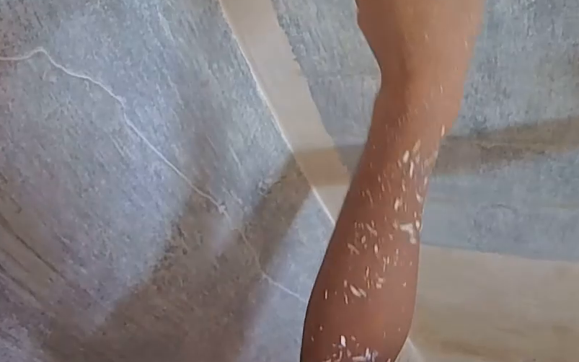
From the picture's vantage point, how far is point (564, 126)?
1.429 ft

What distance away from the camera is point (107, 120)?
1.492 feet

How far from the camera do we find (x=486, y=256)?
750 mm

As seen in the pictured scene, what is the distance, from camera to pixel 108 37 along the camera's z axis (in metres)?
0.433

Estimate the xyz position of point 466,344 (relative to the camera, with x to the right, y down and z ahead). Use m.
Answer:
(0.485, 0.502, 1.180)

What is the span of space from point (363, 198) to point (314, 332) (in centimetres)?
11.6

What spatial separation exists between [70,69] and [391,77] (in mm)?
330

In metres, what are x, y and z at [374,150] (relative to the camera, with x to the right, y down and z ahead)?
(0.053, -0.019, 0.275)

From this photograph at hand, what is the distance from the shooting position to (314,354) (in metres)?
0.323

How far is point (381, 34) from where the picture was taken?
0.256 meters

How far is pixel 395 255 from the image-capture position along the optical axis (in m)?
0.288

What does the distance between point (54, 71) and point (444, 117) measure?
367 mm

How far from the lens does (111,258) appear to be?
1.587 ft

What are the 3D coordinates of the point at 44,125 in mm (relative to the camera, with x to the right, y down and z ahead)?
(-250, -42, 394)

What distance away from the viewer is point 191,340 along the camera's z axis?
593 millimetres
